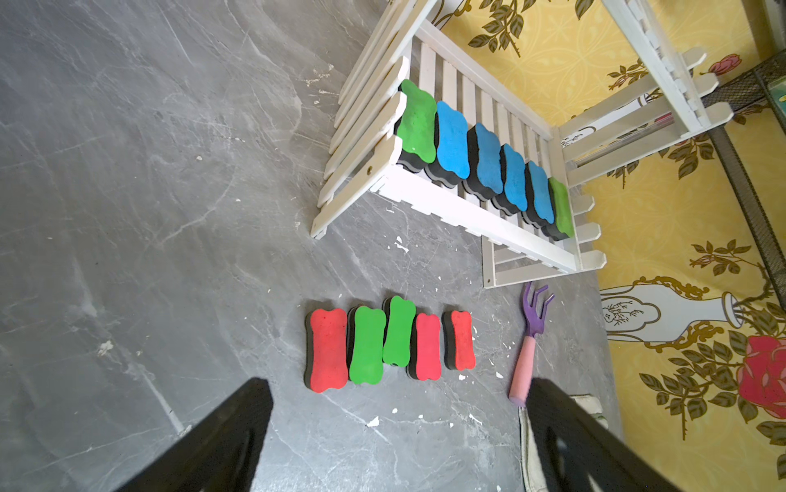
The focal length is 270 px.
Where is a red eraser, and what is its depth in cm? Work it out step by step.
Pixel: (326, 323)
Opposite edges: (307, 350), (346, 350)
Span in the image = 346 - 307 = 39 px
True span ≈ 3.7 cm
Distance = focal length × true span / span in the image = 270 × 3.7 / 39 = 25.6 cm
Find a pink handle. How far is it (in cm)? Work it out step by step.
Pixel: (522, 376)
Opposite edges: (515, 404), (532, 337)
Span in the image = √((532 - 515)² + (404 - 337)²) = 69 px
True span ≈ 10.4 cm
Distance = focal length × true span / span in the image = 270 × 10.4 / 69 = 40.7 cm
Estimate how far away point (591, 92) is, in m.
0.667
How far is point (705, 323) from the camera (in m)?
0.575
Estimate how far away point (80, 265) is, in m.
0.205
